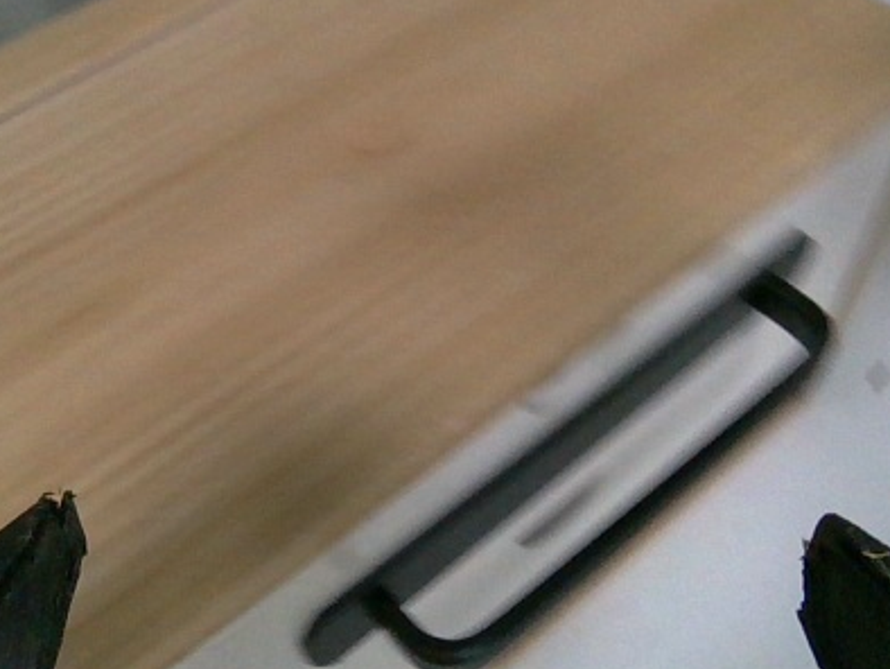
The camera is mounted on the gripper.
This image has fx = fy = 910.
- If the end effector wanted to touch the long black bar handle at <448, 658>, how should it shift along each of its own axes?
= right 1.7cm; down 11.9cm; forward 7.6cm
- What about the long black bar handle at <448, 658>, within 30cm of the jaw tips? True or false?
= true
